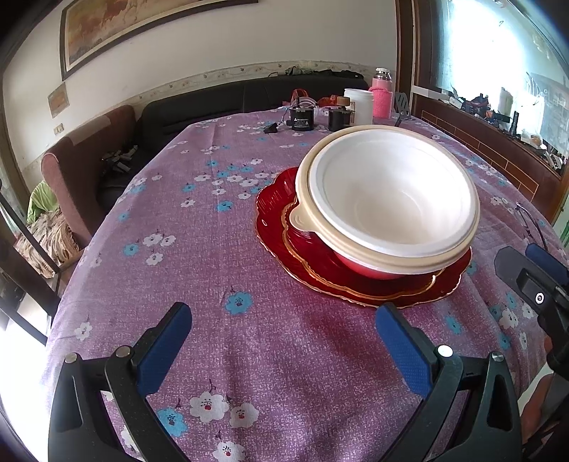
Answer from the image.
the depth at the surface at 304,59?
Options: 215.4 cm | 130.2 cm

130.2 cm

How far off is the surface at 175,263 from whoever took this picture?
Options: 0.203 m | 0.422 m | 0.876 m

0.203 m

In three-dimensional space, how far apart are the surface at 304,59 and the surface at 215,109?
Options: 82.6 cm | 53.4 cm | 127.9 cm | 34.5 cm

82.6 cm

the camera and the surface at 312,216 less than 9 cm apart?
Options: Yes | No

No

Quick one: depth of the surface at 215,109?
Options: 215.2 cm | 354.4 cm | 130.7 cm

130.7 cm

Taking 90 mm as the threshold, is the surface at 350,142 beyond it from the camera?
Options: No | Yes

Yes

